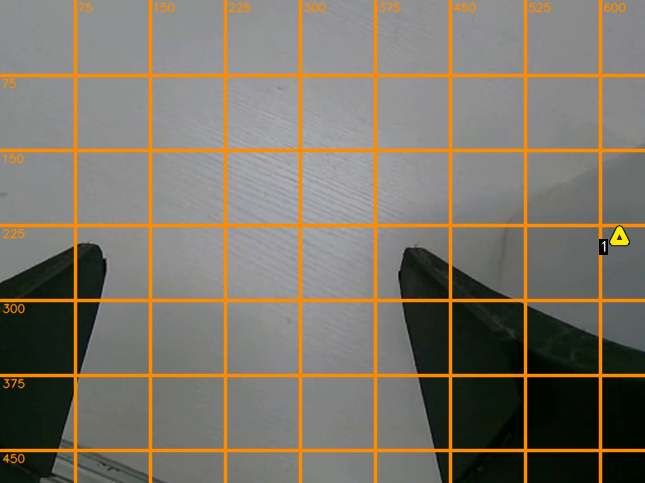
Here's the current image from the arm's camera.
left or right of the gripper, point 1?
right
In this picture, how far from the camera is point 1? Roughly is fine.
0.28 meters
